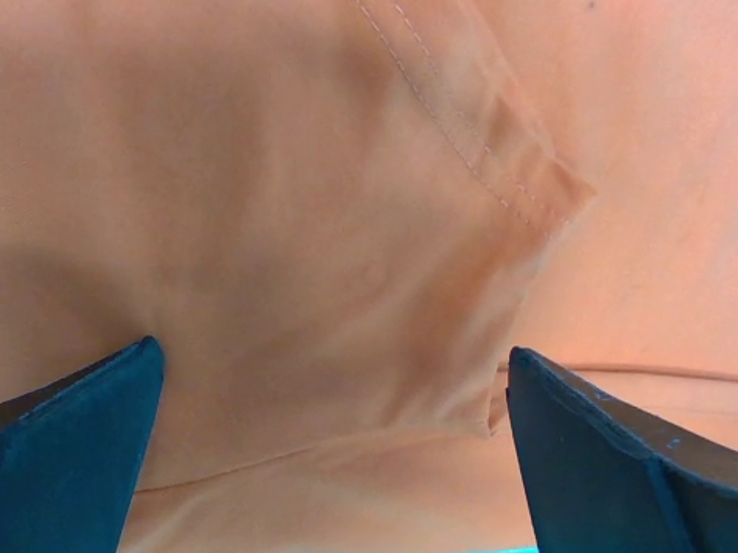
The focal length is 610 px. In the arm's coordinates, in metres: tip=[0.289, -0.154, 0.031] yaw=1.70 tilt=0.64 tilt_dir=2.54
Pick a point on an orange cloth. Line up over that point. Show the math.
Orange cloth: at (291, 142)
Spot straight below the gripper: (300, 323)
Offset right in the image ≈ -0.001 m
Offset up in the image ≈ 0.049 m
Image right, in the arm's axes = (cos(yaw), sin(yaw)) = (cos(1.70), sin(1.70)) = (-0.129, 0.992)
Image up, in the arm's axes = (-sin(yaw), cos(yaw)) = (-0.992, -0.129)
Move = offset right * image right + offset up * image up = -0.001 * (-0.129, 0.992) + 0.049 * (-0.992, -0.129) = (-0.048, -0.007) m
Target = tip + move = (0.289, -0.154) + (-0.048, -0.007) = (0.241, -0.161) m
Length of the move = sqrt((-0.048)^2 + (-0.007)^2) = 0.049 m
Lined up to begin with (within 0.02 m)? 0.049 >= 0.02, so no
